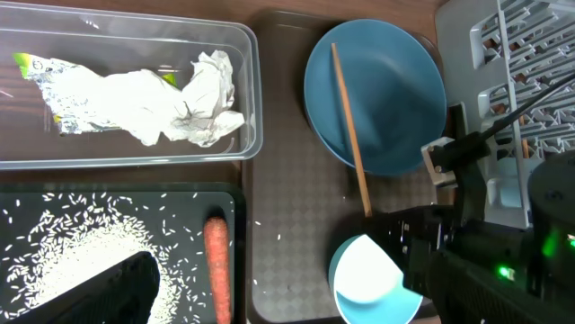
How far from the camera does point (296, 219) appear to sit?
1.231ft

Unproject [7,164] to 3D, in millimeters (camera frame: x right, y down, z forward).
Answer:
(-275, 1, 282)

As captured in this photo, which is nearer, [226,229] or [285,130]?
[226,229]

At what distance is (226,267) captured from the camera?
1.066ft

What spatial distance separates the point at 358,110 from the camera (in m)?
0.413

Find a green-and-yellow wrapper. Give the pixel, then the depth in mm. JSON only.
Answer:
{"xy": [36, 67], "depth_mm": 279}

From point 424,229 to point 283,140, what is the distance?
0.203 meters

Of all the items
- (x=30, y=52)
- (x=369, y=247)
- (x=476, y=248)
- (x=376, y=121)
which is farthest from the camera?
(x=376, y=121)

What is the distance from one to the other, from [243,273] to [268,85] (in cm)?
23.8

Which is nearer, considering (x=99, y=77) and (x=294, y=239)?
(x=99, y=77)

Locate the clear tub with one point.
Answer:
[253, 90]

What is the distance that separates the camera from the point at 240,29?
285 mm

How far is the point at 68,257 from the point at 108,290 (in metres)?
0.312

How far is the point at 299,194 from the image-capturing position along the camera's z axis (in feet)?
1.245

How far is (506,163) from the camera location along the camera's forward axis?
368 millimetres

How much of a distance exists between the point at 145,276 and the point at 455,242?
0.235 metres

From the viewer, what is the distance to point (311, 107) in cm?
38.7

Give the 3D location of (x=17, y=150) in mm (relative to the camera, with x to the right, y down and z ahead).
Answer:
(-287, -13, 305)

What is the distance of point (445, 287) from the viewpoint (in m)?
0.082
